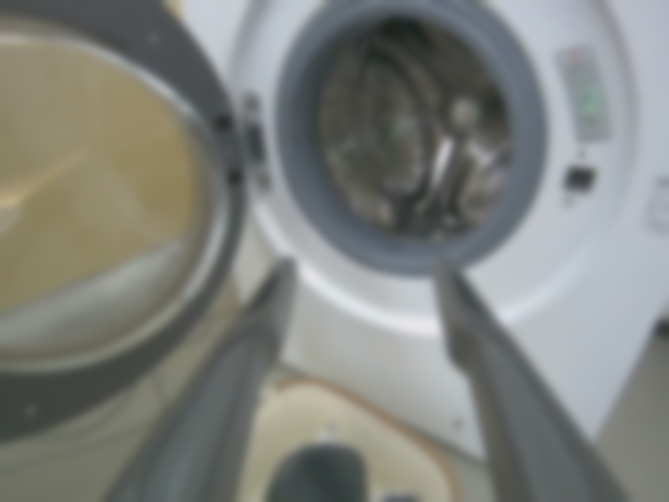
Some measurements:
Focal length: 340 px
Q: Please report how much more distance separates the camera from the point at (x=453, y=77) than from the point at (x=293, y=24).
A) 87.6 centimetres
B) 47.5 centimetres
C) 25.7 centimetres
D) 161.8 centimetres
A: C)
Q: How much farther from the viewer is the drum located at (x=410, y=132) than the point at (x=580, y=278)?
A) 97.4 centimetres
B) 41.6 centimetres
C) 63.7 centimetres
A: B)
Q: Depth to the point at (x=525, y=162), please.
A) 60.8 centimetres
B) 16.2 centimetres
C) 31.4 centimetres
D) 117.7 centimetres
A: C)
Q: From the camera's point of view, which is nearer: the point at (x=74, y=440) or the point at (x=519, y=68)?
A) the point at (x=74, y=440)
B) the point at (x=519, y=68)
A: B)
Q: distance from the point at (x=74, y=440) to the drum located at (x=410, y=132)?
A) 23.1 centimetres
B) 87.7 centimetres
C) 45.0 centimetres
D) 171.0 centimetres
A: B)
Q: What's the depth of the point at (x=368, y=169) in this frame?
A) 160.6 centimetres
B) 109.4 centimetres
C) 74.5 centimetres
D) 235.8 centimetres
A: C)
